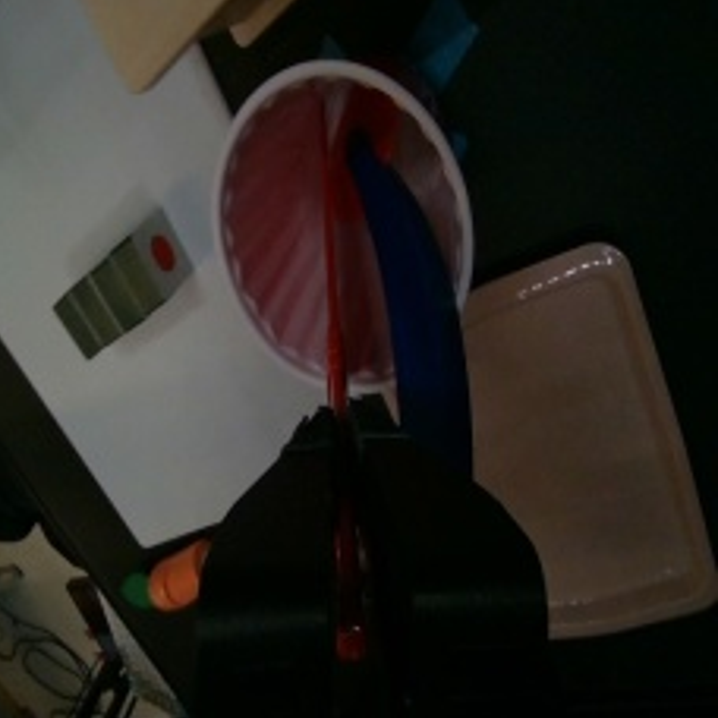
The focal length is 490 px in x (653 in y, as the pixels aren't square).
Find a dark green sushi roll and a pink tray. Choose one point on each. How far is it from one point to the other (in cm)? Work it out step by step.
Dark green sushi roll: pixel (140, 275), depth ≈ 31.5 cm
Pink tray: pixel (587, 410), depth ≈ 29.9 cm
Offset in the image plane ≈ 28.6 cm
Depth offset = 31.5 - 29.9 = 1.6 cm
Total distance = √(offset in the image plane² + depth offset²) = √(28.6² + 1.6²) = 28.6 cm
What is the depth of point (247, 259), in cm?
21.2
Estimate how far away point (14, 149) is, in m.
0.343
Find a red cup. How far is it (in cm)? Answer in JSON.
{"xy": [291, 190], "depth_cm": 21.6}
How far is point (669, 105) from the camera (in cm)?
22.8
